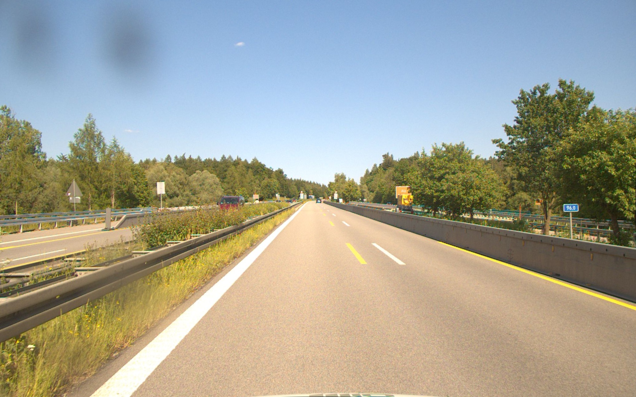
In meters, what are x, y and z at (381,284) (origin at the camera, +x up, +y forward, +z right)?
(-1.54, 9.68, 1.05)

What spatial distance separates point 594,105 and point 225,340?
1042 inches

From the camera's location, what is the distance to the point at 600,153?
18869mm

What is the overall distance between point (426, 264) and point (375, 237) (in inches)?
330

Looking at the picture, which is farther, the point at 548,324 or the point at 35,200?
the point at 35,200

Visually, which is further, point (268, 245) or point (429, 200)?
point (429, 200)

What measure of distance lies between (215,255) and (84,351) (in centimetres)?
715

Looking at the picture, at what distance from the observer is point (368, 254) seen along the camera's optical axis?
14584 mm

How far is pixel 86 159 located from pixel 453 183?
38.2 meters

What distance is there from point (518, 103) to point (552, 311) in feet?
79.2

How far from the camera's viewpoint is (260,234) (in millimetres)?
21016

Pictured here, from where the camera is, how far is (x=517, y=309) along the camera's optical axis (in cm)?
746

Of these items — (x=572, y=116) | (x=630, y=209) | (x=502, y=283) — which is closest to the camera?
(x=502, y=283)

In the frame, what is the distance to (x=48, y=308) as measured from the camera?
471cm

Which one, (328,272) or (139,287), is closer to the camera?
(139,287)

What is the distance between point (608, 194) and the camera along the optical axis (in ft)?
69.2

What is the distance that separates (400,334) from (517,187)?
25.9 meters

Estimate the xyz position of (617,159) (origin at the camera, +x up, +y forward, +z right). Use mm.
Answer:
(1210, 18955, 10435)

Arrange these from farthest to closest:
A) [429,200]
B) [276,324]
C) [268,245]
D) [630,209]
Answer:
[429,200], [630,209], [268,245], [276,324]

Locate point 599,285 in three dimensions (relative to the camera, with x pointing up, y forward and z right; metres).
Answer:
(-1.49, 9.25, 4.77)

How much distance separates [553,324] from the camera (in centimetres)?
654

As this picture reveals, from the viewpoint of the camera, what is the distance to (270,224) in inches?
1002

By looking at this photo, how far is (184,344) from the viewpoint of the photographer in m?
5.69
